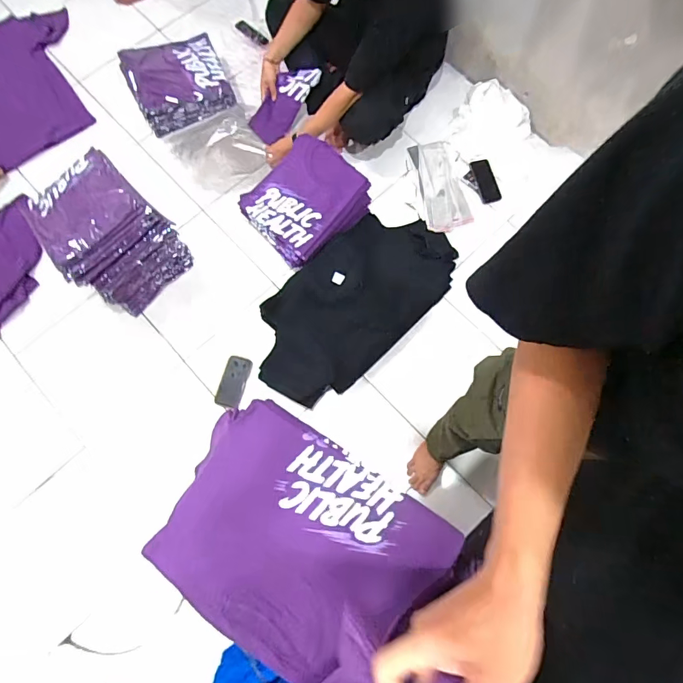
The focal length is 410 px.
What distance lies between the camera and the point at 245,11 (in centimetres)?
162.2

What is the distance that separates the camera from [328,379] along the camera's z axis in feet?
4.348

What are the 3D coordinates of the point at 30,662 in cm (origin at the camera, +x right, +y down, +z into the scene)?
(-81.3, 83.9, 108.3)

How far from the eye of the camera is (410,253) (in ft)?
4.575

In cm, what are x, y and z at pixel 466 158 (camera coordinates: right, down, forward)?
(44.9, -66.0, 149.4)

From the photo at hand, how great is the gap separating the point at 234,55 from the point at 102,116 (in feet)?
1.787

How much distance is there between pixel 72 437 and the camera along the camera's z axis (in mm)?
1351

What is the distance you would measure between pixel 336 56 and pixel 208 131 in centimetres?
52.5

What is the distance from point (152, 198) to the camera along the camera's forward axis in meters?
1.493

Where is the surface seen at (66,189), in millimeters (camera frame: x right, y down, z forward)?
(-771, -427, 1162)

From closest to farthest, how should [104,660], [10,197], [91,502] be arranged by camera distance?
[104,660] < [91,502] < [10,197]

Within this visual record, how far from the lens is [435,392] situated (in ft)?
4.398

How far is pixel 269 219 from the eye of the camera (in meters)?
1.277

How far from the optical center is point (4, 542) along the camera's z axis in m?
1.262

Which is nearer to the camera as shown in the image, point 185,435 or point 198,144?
point 185,435

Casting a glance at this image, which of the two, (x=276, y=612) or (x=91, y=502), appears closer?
(x=276, y=612)

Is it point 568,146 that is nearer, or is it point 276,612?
point 276,612

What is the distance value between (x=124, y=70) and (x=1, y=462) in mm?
1337

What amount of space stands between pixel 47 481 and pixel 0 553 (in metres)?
0.228

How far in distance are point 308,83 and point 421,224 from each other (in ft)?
2.019

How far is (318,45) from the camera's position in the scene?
1431mm

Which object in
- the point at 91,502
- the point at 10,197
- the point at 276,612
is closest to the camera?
the point at 276,612

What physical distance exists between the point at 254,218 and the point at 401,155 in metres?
0.616
